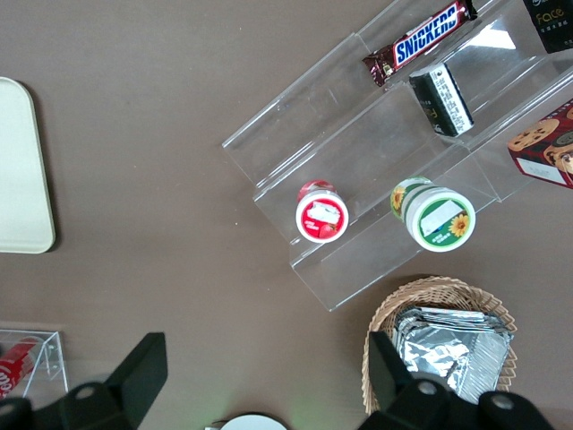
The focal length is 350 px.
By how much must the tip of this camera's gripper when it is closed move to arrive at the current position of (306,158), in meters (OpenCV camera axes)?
(0.033, -0.137, 0.351)

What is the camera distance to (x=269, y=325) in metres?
0.594

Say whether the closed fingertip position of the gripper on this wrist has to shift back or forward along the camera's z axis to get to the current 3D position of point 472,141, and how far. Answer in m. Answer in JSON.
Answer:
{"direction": "forward", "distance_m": 0.206}

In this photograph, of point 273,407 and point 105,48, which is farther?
point 273,407

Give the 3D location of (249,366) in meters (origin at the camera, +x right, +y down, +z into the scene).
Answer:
(-0.074, 0.273, 0.620)

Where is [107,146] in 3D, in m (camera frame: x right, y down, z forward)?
(-0.272, -0.103, 0.511)

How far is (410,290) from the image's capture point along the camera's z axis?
1.740 feet

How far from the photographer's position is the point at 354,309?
0.581 metres

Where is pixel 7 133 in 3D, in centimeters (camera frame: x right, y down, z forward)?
(-42.0, -12.2, 50.7)

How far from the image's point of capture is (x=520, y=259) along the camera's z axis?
549 millimetres

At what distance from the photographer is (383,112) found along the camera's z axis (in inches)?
19.23

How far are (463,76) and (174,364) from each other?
0.660 meters

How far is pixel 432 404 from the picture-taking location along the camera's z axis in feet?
0.289

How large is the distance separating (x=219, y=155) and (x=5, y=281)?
43.4 cm

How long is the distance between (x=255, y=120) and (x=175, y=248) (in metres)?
0.241

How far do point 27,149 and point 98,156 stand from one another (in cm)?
10.6

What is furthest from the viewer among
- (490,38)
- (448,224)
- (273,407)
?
(273,407)

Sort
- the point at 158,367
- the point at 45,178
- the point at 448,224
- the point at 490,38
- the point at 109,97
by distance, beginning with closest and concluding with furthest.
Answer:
the point at 158,367, the point at 448,224, the point at 490,38, the point at 109,97, the point at 45,178

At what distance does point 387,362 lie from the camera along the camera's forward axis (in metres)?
0.111

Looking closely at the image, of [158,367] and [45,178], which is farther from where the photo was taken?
[45,178]

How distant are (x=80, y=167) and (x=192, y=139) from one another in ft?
0.596

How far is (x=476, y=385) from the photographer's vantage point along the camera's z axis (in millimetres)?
551

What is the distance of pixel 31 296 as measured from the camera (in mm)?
587

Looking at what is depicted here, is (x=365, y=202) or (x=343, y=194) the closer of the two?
(x=365, y=202)

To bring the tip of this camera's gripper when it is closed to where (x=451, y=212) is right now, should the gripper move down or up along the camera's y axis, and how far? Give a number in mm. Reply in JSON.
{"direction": "up", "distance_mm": 56}

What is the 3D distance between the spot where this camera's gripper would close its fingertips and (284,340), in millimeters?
477

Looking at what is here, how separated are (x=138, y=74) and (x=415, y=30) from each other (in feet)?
1.225
